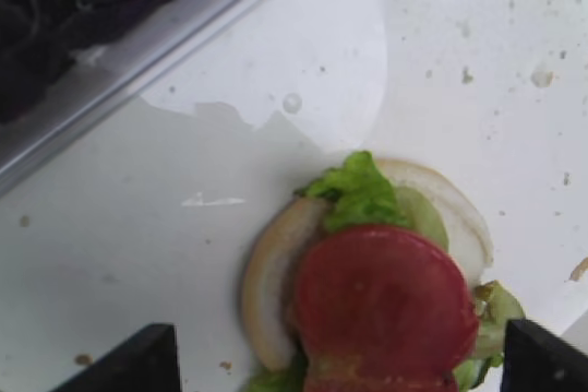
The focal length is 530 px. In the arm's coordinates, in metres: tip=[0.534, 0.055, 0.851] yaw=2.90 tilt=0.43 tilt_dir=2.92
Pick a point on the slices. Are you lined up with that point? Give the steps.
Slices: pixel (381, 349)
Spot straight below the gripper: (286, 292)
Gap right in the image ≈ 0.021 m
Gap up in the image ≈ -0.014 m
Image right, in the arm's axes = (cos(yaw), sin(yaw)) = (cos(2.90), sin(2.90)) = (-0.971, 0.239)
Image up, in the arm's axes = (-sin(yaw), cos(yaw)) = (-0.239, -0.971)
Move = gap right × image right + gap up × image up = 0.021 × (-0.971, 0.239) + (-0.014) × (-0.239, -0.971) = (-0.017, 0.019) m
Target = tip + move = (0.534, 0.055) + (-0.017, 0.019) = (0.517, 0.074) m
Length of the move = √((-0.017)² + 0.019²) = 0.025 m
Lined up (within 0.02 m)? 0.025 ≥ 0.02, so no
